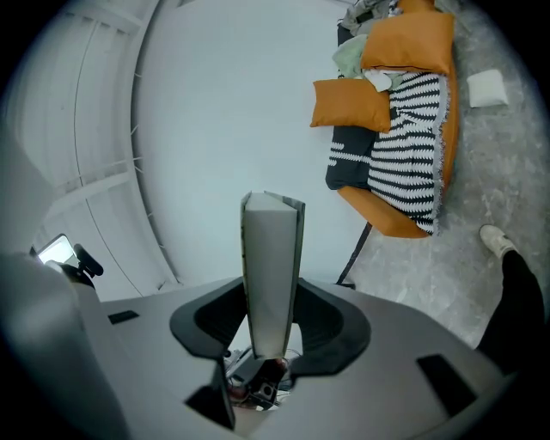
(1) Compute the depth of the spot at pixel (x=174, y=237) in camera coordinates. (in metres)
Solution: 1.249 metres.
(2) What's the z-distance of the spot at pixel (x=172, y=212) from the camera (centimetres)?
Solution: 113.1 centimetres.
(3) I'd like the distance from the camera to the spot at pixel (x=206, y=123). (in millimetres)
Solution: 807 millimetres.
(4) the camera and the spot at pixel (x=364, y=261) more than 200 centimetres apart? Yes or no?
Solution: No.
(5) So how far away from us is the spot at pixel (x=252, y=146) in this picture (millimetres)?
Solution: 862 millimetres.
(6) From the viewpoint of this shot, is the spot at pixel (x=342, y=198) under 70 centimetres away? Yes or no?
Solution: No.
